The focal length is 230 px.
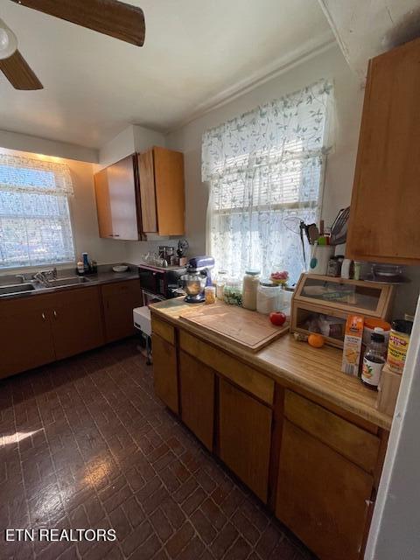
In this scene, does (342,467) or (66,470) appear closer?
(342,467)

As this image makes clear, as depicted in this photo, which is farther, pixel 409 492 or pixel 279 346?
pixel 279 346

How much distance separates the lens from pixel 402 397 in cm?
49

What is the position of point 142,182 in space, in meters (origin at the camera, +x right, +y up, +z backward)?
(-0.66, 0.95, -2.21)

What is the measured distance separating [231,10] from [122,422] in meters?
2.50

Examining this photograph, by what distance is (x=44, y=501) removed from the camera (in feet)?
3.90

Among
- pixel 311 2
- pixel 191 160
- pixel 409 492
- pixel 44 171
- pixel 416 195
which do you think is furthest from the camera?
pixel 44 171

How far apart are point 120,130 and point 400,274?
271 cm

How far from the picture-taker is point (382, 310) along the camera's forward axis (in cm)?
98

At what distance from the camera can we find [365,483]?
750 millimetres

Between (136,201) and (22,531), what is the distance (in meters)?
2.31

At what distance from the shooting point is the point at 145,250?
2.83m

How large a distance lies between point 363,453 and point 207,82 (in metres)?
2.21

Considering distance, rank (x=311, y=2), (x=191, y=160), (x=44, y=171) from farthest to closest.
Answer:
(x=44, y=171), (x=191, y=160), (x=311, y=2)

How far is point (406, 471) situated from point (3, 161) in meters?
3.54

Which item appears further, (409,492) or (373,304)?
(373,304)

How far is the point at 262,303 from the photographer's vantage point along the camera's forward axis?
1.47 metres

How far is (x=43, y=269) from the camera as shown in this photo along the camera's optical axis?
2719 mm

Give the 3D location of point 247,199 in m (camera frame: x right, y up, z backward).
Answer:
(0.28, 0.60, -1.69)

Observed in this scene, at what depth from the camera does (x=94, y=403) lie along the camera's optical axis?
1.85 metres

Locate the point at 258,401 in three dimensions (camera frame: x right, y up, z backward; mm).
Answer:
(223, -556, -1042)

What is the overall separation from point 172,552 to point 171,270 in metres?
1.73

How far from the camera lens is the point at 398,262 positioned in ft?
2.53
